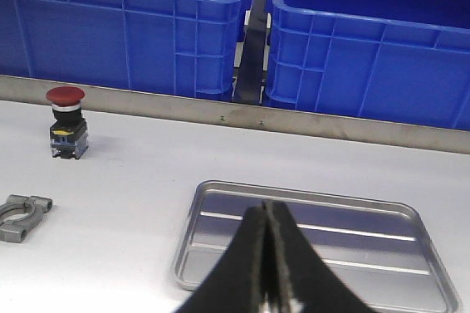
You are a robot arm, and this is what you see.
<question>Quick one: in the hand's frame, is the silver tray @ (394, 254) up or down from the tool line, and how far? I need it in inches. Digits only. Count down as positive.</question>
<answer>7.1</answer>
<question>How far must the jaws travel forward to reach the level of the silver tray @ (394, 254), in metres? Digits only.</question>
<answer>0.223</answer>
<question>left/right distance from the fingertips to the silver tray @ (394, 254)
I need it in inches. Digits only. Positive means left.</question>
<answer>-4.8</answer>
